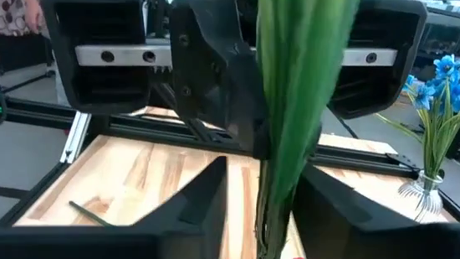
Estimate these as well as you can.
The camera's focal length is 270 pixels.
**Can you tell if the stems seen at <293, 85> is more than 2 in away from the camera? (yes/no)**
yes

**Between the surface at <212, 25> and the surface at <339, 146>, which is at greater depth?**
The surface at <339, 146> is further.

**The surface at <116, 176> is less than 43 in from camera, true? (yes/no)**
yes

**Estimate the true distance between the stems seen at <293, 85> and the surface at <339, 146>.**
Estimated: 28.2 in.

